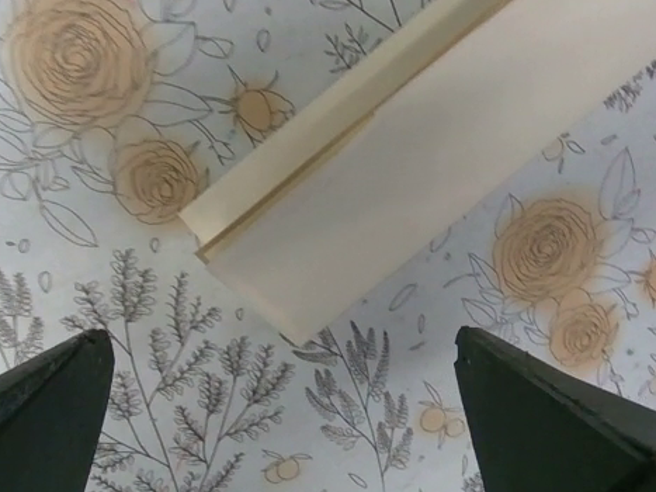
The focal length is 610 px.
Estimate the distance that separates the surface at 363,300 and the surface at 41,225. Give it in meters. Answer in a sentence. I get 0.110 metres.
Is the surface at 35,72 or is the surface at 291,436 the farther one from the camera? Tell me briefly. Looks like the surface at 291,436.
From the viewpoint of this shot, is the surface at 356,421 under 0.4 metres away? Answer yes or no. yes
closer to camera: the surface at 41,225 or the surface at 531,454? Answer in a sentence. That's the surface at 531,454.
